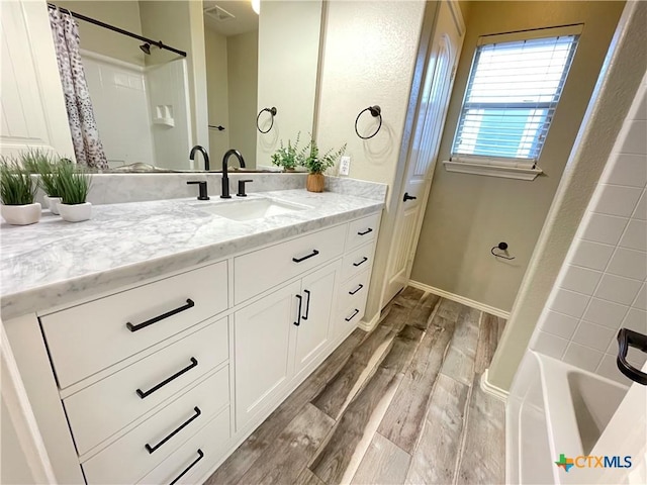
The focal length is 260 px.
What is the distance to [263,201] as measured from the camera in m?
1.43

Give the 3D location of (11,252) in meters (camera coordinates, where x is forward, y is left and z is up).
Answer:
(0.56, 0.67, -0.02)

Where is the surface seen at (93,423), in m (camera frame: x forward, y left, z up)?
(0.58, 0.51, -0.40)

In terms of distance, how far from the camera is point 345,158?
172 cm

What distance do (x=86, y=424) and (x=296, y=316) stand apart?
0.70m

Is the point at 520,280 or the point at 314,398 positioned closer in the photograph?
the point at 314,398

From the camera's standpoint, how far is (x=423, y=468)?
1.07 meters

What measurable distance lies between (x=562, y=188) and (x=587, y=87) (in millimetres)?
1073

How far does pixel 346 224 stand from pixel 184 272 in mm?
820

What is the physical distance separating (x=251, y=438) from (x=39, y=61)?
151 centimetres

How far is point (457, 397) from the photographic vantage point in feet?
4.65

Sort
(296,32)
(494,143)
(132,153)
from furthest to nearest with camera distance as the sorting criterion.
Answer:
(494,143) > (296,32) > (132,153)

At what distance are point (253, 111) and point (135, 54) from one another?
63 centimetres

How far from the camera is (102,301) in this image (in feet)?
1.77

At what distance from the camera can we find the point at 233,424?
1001mm

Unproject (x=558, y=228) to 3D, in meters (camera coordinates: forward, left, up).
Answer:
(1.15, -1.03, 0.06)

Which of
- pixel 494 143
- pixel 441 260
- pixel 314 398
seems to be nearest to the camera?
pixel 314 398

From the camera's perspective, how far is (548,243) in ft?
3.87

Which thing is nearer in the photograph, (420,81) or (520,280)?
(420,81)

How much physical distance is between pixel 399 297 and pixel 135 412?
208 centimetres

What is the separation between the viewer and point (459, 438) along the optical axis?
3.96ft

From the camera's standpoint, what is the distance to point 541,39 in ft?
5.61

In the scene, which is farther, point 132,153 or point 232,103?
point 232,103
